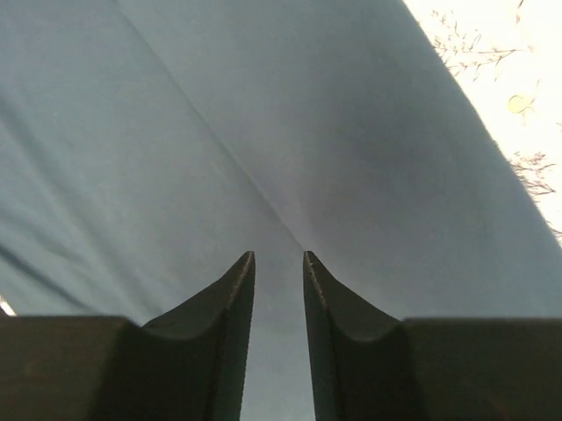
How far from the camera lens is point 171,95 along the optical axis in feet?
0.68

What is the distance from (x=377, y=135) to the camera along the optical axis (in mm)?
187

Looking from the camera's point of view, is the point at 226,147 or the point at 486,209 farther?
the point at 226,147

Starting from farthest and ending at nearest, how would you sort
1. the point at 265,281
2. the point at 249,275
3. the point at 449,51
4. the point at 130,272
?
the point at 130,272, the point at 265,281, the point at 449,51, the point at 249,275

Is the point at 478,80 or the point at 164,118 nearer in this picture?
the point at 478,80

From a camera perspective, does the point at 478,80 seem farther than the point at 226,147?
No

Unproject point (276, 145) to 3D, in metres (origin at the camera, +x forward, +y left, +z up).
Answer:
(0.202, 0.003, 0.040)

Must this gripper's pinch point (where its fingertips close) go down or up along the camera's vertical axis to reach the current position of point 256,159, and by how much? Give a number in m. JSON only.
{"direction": "up", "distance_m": 0.052}

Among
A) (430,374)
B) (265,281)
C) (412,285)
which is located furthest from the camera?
(265,281)

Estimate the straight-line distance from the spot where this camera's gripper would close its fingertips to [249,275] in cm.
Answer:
3.0

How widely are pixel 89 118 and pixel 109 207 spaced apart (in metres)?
0.06

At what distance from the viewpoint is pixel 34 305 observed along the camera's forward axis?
28.5 centimetres

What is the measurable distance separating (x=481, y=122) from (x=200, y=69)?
15.6 centimetres

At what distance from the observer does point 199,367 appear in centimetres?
5.2

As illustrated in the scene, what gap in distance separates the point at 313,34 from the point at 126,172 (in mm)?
147

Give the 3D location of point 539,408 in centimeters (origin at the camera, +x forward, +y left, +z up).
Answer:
(2.9, -2.2, -1.6)

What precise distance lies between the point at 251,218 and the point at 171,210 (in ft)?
0.18

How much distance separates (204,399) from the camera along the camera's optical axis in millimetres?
63

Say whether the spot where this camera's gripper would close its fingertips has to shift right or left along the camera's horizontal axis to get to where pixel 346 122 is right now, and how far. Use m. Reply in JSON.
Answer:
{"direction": "right", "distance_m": 0.037}

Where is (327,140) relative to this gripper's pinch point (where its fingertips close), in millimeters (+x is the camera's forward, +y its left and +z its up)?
(45, -27, 61)

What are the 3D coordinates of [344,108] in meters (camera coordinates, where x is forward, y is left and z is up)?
(0.187, -0.034, 0.058)

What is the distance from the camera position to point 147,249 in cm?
24.3

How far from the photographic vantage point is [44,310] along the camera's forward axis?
0.931ft

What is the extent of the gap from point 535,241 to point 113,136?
258mm

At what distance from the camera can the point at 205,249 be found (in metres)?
0.23

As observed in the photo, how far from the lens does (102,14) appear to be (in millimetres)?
204

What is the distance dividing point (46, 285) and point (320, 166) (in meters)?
0.24
